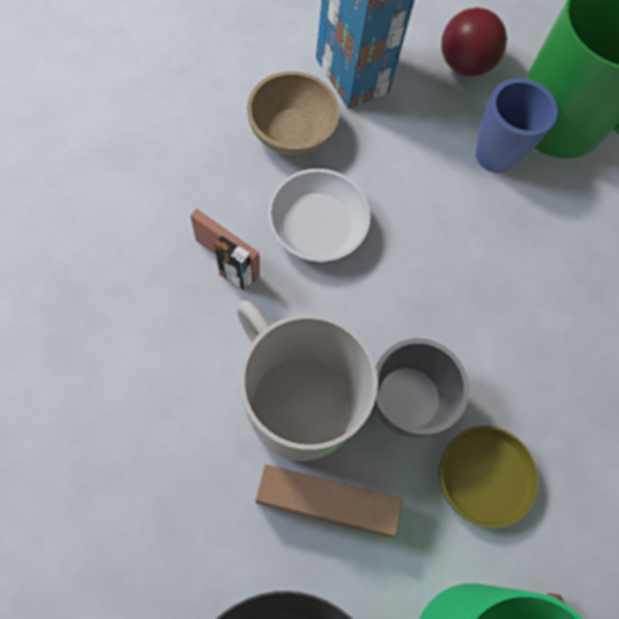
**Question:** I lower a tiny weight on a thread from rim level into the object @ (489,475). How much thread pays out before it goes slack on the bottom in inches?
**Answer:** 0.5

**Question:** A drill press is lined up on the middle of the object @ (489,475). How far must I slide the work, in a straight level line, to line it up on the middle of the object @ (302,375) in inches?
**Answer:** 6.0

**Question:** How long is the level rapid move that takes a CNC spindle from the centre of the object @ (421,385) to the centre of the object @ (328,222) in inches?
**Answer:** 6.7

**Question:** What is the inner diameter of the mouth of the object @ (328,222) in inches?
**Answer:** 3.2

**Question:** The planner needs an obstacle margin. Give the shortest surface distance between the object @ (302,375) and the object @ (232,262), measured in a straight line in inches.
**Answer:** 1.2

